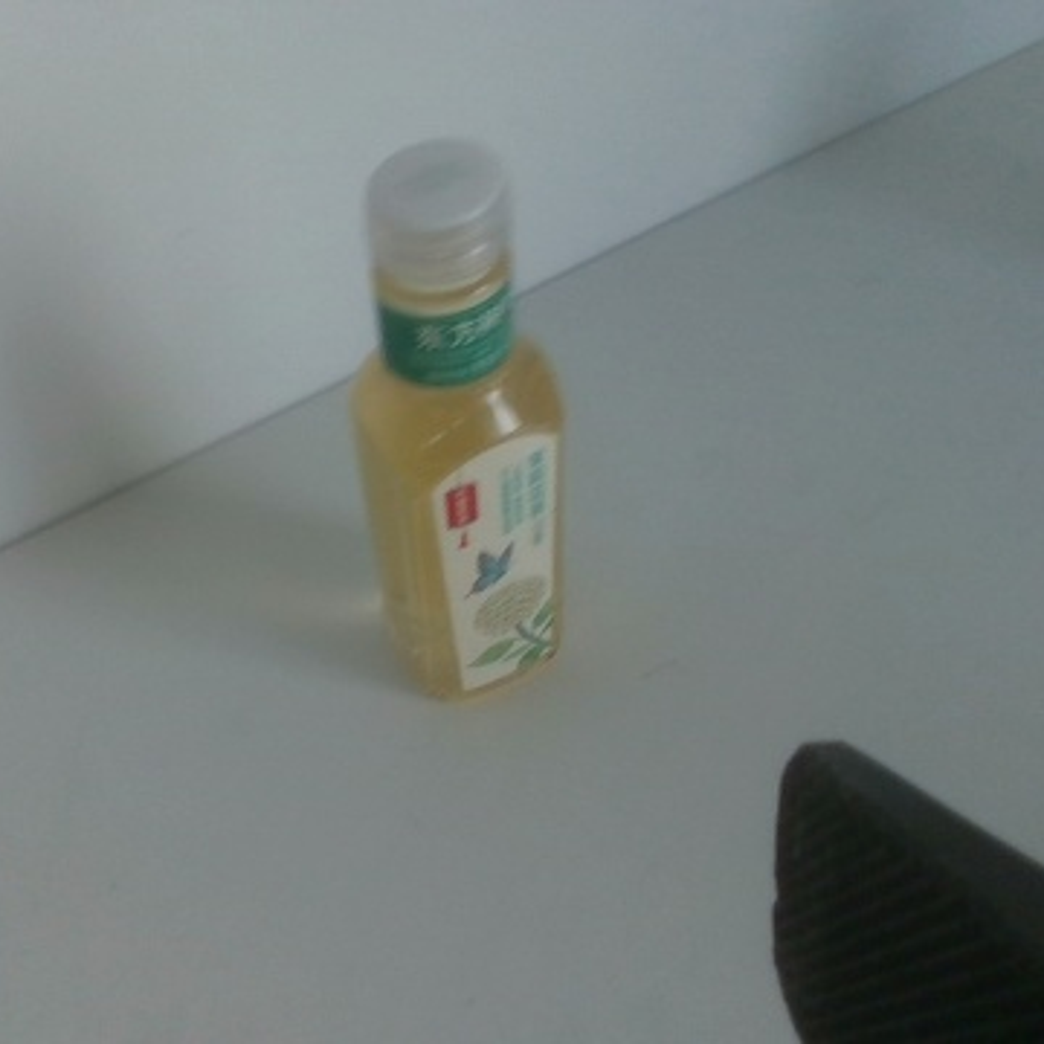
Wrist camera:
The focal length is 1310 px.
How far should the jaws open to grab the bottle at column 453, row 387? Round it. Don't use digits.
Answer: Six centimetres
How far into the scene is the colourful label at column 494, row 503, counting from the camera? Round it. Don't use digits.
Answer: Forty-one centimetres
